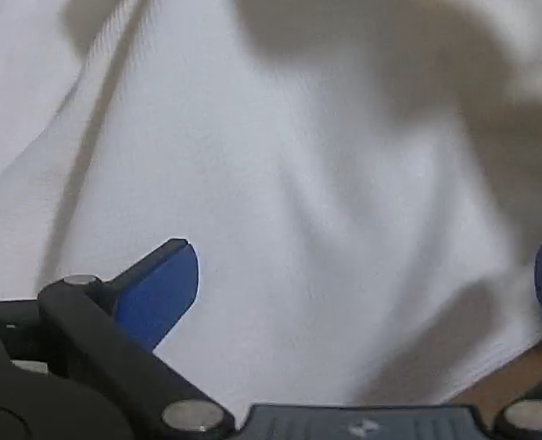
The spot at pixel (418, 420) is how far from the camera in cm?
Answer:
Approx. 6.6 cm.
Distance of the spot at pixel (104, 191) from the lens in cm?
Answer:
Approx. 20.6 cm.
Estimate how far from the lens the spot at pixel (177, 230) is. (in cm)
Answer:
Approx. 20.0 cm.
